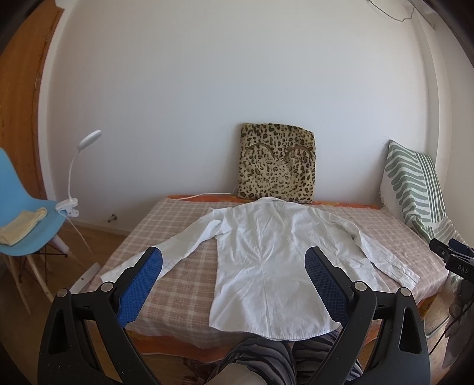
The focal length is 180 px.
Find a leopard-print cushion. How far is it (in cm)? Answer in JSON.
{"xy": [277, 167], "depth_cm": 77.6}
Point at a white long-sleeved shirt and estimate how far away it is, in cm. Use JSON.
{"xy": [267, 261], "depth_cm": 41.8}
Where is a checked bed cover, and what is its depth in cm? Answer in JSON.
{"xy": [166, 225], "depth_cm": 56.2}
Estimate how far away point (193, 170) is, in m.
0.845
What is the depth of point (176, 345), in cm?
26.5
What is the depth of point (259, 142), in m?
0.765
